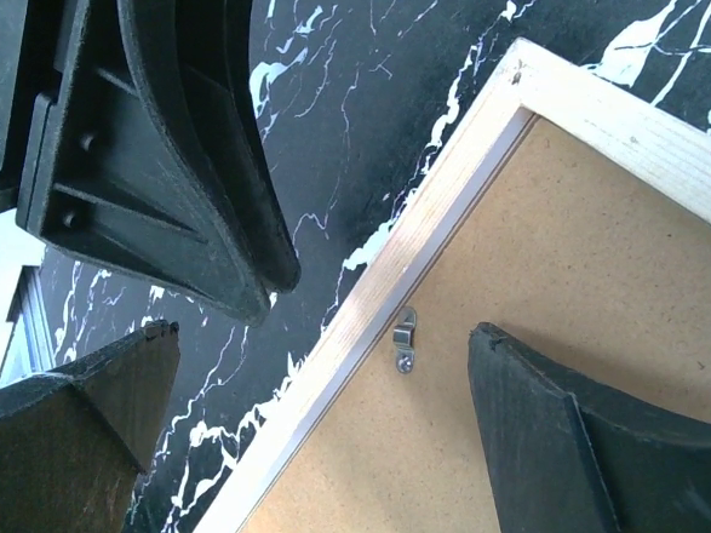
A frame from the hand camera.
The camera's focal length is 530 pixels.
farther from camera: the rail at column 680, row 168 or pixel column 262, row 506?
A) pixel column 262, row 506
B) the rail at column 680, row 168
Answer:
A
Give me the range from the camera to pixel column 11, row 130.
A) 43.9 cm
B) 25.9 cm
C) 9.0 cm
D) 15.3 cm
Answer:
D
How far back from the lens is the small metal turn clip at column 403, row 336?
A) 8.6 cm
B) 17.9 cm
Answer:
B
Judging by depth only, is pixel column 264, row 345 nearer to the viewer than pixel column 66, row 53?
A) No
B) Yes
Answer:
A
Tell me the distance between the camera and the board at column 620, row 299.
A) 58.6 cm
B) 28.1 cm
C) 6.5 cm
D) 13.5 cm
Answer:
D
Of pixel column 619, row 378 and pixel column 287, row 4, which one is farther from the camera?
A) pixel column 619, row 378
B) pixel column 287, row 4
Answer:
B
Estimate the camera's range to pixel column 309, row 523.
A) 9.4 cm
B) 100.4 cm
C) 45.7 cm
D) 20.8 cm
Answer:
D
